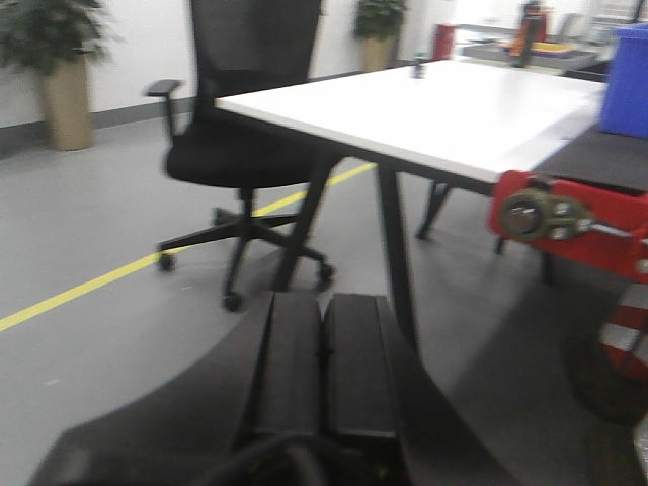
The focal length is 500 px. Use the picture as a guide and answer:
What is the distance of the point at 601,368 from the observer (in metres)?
1.400

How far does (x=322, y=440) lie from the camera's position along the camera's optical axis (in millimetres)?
77

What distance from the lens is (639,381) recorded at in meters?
1.340

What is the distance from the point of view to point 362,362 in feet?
0.302

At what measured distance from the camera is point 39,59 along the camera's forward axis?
9.261 ft

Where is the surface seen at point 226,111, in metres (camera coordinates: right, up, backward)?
(-0.194, 0.241, -1.115)

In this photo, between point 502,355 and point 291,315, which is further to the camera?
point 502,355

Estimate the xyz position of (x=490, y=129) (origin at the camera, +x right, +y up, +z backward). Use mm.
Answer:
(332, 170, -941)

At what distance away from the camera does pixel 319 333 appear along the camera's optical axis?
104mm

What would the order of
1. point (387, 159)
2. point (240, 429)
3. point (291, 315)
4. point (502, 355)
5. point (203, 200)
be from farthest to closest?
1. point (203, 200)
2. point (502, 355)
3. point (387, 159)
4. point (291, 315)
5. point (240, 429)

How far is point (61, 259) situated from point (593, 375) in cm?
178.6

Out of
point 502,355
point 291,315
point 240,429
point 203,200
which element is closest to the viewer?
point 240,429

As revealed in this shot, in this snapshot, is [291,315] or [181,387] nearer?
[181,387]

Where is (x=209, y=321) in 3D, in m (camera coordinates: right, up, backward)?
(-0.323, -0.315, -1.550)

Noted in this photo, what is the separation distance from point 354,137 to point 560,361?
103.4 cm

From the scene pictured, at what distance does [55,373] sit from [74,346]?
0.363 ft

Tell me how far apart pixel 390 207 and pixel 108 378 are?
88.3 cm

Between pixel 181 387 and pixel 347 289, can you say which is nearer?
pixel 181 387

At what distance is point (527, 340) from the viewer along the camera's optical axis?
155.9cm

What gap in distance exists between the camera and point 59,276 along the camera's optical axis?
5.750 feet

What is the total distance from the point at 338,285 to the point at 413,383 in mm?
1712

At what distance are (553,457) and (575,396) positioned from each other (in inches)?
9.55

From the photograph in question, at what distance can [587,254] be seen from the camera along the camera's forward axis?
0.619m
